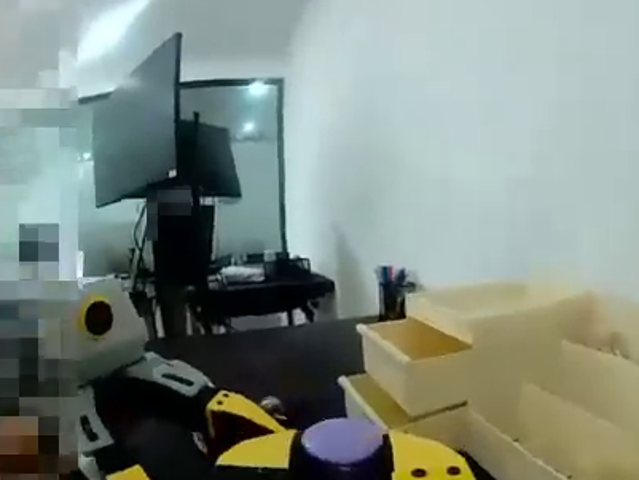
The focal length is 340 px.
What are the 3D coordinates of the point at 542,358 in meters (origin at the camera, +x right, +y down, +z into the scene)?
(0.241, 0.123, 0.291)

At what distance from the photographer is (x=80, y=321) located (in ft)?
0.54

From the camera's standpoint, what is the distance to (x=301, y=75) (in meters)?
1.99

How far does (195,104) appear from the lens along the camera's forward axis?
8.498ft

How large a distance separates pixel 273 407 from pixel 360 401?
0.419ft

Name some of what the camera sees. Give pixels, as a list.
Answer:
- drawer (423,351)
- organizer (590,407)
- pen holder (394,314)

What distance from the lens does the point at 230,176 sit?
147.2cm

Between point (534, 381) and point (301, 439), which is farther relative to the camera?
point (534, 381)

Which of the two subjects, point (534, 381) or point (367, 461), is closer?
point (367, 461)

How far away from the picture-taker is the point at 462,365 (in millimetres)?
272

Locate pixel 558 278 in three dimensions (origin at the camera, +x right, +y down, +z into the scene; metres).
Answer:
(0.348, 0.047, 0.403)

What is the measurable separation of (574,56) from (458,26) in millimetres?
324

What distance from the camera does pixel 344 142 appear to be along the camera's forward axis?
4.316ft

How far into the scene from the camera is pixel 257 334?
2.502 ft

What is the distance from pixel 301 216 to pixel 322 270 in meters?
0.53

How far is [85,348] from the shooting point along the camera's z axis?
0.538 feet

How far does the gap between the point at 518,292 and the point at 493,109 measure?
33.4 cm

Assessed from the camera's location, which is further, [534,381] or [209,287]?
[209,287]
